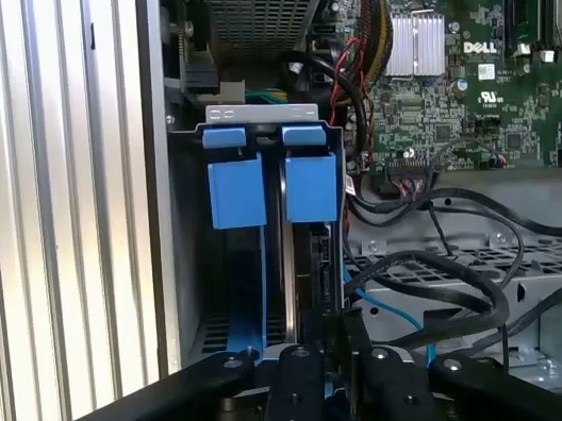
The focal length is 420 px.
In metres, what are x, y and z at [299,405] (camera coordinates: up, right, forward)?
(-0.039, 0.004, 0.084)

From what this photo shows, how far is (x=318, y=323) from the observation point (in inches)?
6.84

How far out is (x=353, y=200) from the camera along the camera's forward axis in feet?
1.02

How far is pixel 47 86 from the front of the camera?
0.30 meters

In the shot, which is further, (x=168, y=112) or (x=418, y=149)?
(x=418, y=149)

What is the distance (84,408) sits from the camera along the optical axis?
32.1 cm

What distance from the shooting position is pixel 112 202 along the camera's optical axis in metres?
0.31

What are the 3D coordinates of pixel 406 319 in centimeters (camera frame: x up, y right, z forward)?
(-6.1, 7.0, 23.6)

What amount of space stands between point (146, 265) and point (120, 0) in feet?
0.64

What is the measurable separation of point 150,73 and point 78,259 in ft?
0.69

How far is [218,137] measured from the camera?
0.529 ft

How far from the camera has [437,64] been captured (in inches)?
11.82

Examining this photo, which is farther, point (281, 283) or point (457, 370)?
point (281, 283)

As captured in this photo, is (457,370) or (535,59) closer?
(457,370)

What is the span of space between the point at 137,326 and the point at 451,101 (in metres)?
0.29

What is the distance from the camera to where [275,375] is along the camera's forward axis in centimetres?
10.3

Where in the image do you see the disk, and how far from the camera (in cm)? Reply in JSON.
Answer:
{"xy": [310, 188], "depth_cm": 16.9}

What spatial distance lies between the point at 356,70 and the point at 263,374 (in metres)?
0.19
